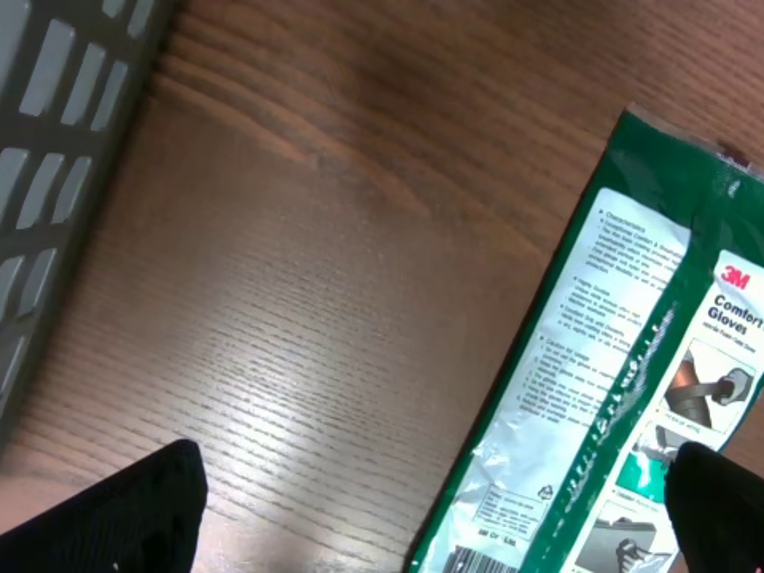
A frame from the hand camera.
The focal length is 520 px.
[request] Is the teal pack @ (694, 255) on the left or right of the gripper as seen in the photo?
[reply] Right
[request] Let me know the depth of the teal pack. No need to be exact.
[reply] 26 centimetres
